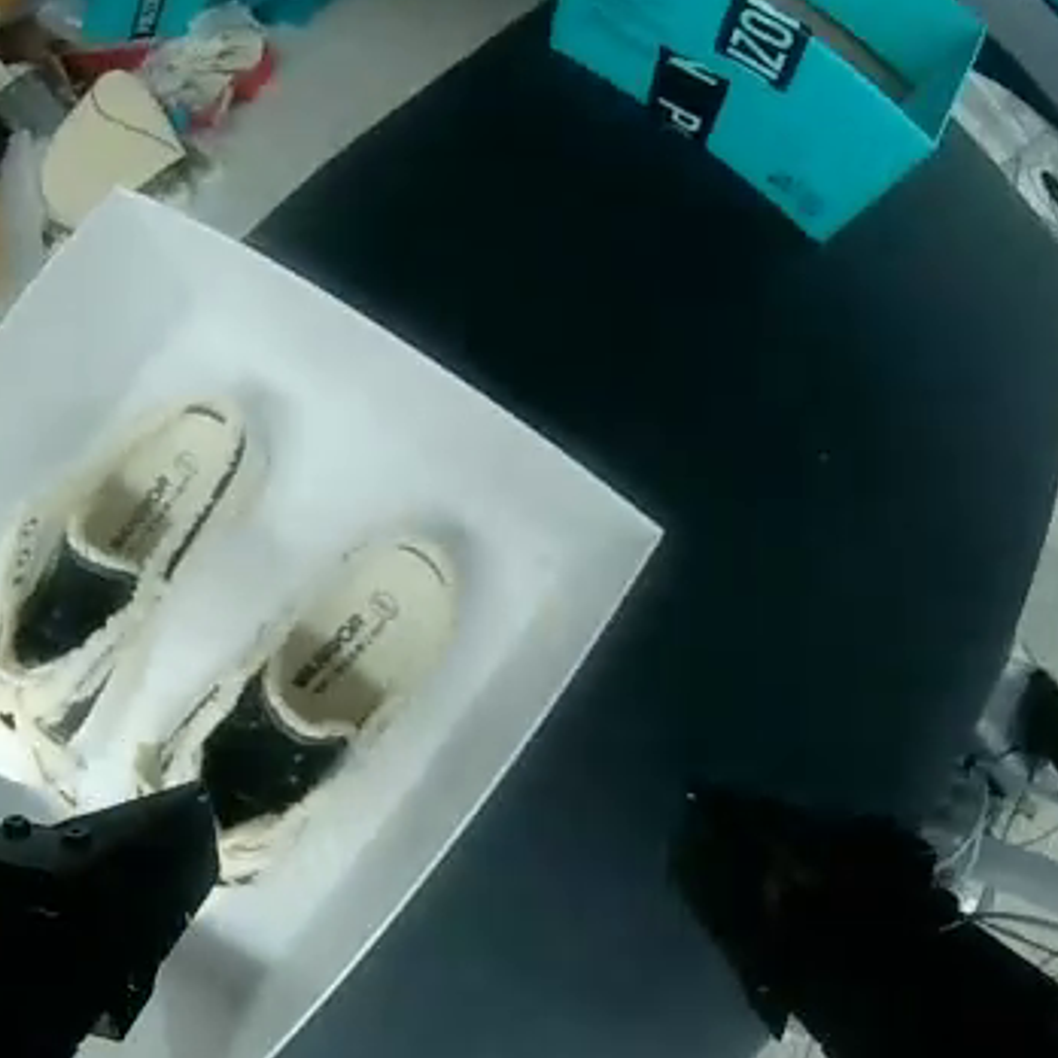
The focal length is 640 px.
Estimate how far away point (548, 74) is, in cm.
40.6
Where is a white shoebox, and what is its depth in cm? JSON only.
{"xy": [150, 311], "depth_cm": 32.6}
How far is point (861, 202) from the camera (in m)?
0.336
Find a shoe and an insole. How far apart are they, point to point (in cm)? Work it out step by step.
Shoe: at (326, 682), depth ≈ 34.1 cm
Insole: at (372, 636), depth ≈ 34.3 cm
Gap in the image plane ≈ 3.5 cm
Depth gap = 34.3 − 34.1 = 0.2 cm
Straight-line distance = √(gap in the image plane² + depth gap²) = √(3.5² + 0.2²) = 3.5 cm
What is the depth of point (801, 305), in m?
0.407
